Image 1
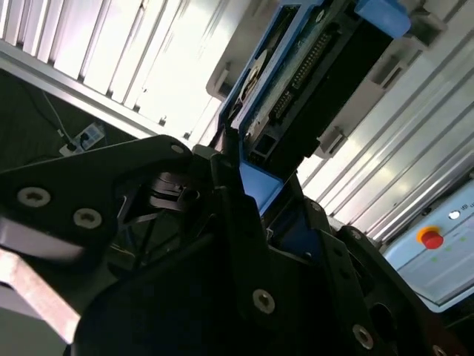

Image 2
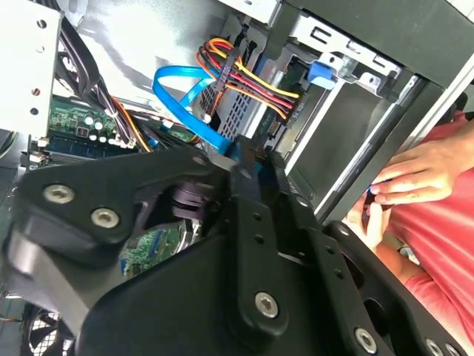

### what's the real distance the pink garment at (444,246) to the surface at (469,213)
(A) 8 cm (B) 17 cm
(A) 8 cm

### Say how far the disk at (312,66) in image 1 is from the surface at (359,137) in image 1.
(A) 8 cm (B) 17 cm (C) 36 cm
(C) 36 cm

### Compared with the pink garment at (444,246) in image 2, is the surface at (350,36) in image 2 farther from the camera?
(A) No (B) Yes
(A) No

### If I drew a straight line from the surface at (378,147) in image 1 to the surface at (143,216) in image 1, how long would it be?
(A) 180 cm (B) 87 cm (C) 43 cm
(C) 43 cm

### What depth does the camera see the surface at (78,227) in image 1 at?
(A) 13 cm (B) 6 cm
(B) 6 cm

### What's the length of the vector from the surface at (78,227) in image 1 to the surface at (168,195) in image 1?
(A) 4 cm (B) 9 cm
(A) 4 cm

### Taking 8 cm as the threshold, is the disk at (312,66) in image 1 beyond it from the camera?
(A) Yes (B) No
(A) Yes

